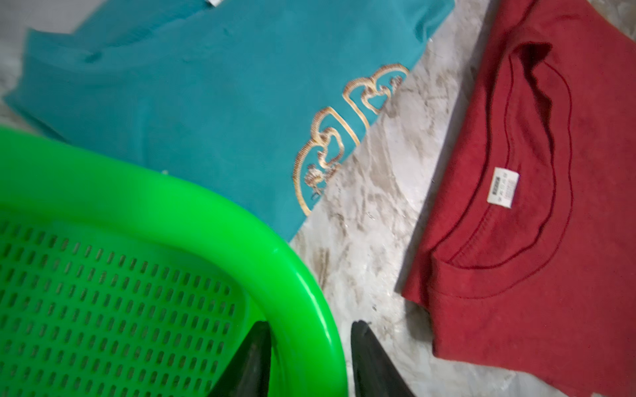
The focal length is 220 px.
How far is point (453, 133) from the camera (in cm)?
18.3
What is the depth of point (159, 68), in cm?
13.8
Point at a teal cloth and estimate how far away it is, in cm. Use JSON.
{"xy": [190, 88], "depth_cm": 14.0}
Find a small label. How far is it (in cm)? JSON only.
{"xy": [504, 177], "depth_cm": 16.8}
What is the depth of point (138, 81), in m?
0.14
